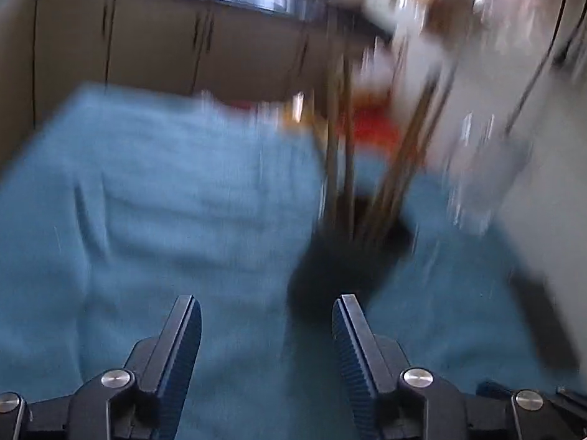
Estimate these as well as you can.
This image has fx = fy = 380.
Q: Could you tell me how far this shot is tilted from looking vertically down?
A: 54°
